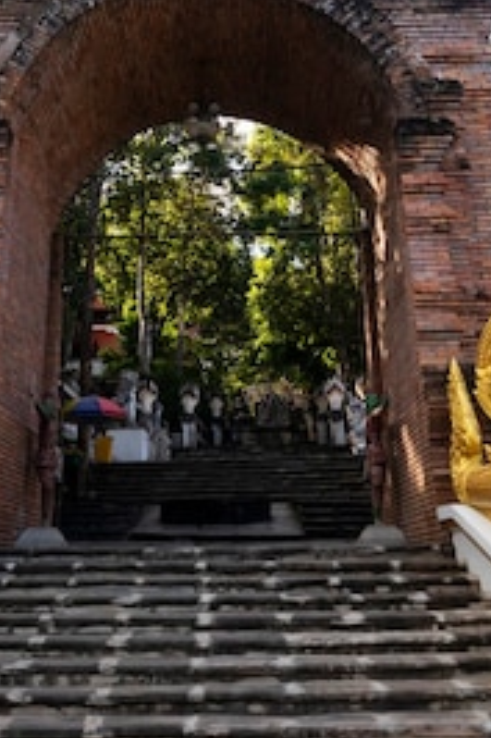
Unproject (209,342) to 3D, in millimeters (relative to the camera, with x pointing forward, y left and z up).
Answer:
(30653, 1197, 954)

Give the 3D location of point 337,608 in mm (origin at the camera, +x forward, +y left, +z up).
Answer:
(6892, -624, -1615)

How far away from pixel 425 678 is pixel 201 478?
9.83m

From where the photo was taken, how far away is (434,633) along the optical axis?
6.38 m

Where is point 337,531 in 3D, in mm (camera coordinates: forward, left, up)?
(13309, -1229, -2124)

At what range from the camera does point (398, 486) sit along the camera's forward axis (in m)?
9.70

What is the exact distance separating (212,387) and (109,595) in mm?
23041

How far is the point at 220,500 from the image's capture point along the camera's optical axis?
14581 mm

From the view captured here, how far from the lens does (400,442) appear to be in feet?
31.5

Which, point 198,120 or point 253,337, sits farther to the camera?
point 253,337

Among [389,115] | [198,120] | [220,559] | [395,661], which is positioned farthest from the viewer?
[198,120]

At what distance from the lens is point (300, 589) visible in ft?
23.7

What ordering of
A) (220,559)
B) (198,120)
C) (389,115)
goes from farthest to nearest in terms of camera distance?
(198,120), (389,115), (220,559)

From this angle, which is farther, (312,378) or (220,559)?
(312,378)

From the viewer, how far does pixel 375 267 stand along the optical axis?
1123 centimetres

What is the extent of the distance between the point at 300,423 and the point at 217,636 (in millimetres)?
20304

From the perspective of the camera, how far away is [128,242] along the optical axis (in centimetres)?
2654

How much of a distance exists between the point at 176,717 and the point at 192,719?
0.11 meters

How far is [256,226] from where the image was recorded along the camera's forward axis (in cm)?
2383

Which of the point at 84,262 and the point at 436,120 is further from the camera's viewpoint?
the point at 84,262

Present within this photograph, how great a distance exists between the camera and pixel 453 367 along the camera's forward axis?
25.9 ft

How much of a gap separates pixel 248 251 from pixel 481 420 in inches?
826

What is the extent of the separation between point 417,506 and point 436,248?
92.5 inches
